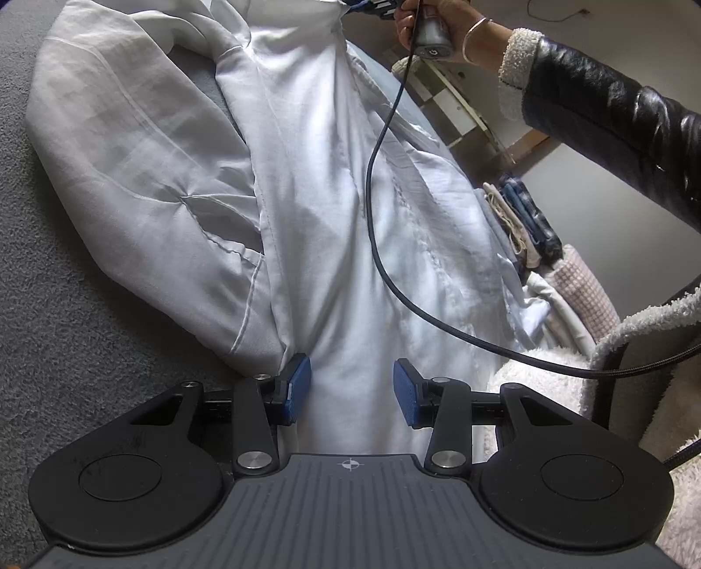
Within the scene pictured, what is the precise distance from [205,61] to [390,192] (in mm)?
205

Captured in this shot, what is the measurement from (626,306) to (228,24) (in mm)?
2235

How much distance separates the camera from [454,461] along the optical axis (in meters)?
0.062

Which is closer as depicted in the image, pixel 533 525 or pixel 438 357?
pixel 533 525

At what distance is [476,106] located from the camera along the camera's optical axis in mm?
1764

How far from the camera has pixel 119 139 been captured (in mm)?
103

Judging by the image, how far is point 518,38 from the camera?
0.700 feet

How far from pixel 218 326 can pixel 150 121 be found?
0.351ft

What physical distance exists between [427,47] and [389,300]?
0.870ft

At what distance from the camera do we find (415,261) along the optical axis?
27.6cm

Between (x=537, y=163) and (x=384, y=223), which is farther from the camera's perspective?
(x=537, y=163)

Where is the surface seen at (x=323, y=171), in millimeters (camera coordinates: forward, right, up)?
(219, -20, 81)

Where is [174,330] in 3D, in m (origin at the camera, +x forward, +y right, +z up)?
(0.106, -0.065, -0.016)

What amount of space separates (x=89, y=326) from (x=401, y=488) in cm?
10.3

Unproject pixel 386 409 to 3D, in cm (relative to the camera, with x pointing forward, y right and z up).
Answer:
(16.7, 1.8, -6.5)

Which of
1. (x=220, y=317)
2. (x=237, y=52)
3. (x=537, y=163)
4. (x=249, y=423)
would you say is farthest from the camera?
(x=537, y=163)

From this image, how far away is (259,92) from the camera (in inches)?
7.46

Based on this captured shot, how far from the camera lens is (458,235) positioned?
1.344ft

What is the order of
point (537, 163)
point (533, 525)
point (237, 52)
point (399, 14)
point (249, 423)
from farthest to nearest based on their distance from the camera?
point (537, 163) > point (399, 14) > point (237, 52) > point (249, 423) > point (533, 525)

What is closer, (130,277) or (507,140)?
(130,277)

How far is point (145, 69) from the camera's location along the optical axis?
121mm

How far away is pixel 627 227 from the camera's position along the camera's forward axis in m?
1.441

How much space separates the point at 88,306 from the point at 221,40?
22.2 centimetres
